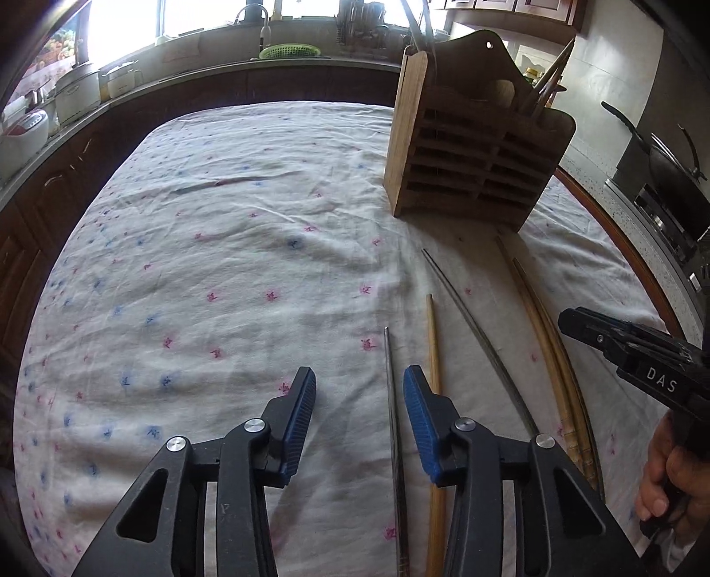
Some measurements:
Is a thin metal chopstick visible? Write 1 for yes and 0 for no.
1
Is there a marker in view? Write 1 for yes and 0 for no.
0
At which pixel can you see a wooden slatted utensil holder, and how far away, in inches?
(470, 164), 7 inches
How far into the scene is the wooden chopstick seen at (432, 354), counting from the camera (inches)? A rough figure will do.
~6 inches
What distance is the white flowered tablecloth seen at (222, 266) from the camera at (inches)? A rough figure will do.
~6 inches
